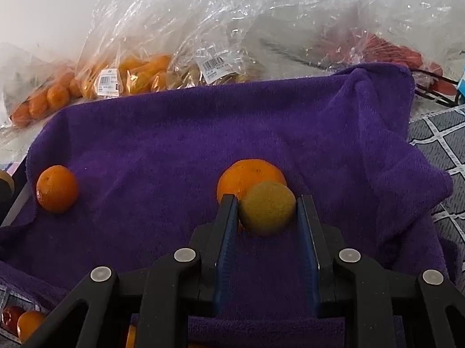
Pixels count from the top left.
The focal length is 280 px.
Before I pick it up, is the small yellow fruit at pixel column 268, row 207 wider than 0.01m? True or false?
True.
